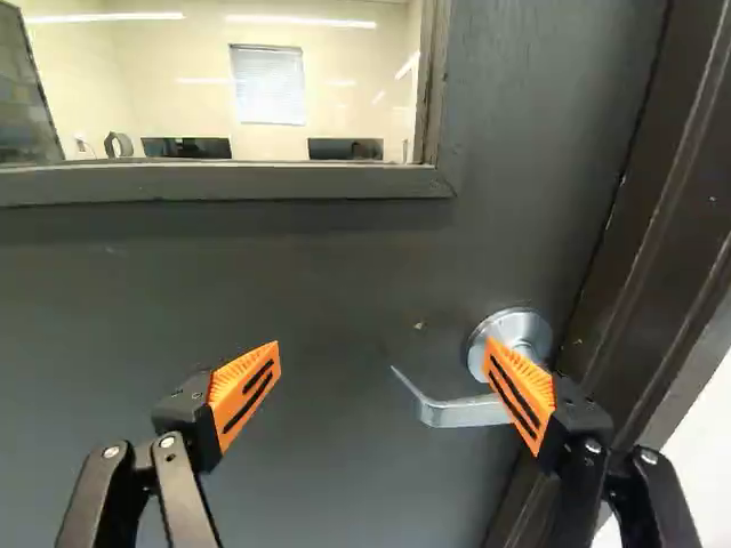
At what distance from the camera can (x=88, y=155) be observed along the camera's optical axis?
161mm

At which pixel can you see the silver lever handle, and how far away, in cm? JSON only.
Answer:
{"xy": [462, 411], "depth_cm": 19.8}

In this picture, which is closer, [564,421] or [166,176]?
[564,421]

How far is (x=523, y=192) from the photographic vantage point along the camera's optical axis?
0.202 meters

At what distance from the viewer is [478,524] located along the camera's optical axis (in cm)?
39.7

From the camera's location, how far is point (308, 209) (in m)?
0.189

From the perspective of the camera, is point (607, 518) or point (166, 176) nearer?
point (166, 176)

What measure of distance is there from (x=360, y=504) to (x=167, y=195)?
0.379m

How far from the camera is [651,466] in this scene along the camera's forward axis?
92 millimetres

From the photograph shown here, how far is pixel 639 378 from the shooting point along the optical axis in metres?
0.207

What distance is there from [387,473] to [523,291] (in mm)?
254

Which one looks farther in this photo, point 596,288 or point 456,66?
point 596,288

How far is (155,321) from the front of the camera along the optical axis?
0.203 metres

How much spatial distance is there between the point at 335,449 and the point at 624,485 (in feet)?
0.813

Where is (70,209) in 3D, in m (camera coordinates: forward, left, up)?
(0.165, 0.192, 0.048)

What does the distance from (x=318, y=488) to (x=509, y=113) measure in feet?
1.305

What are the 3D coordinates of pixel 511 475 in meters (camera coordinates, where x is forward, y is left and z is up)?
(0.356, -0.183, -0.254)

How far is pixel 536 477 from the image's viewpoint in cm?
31.3
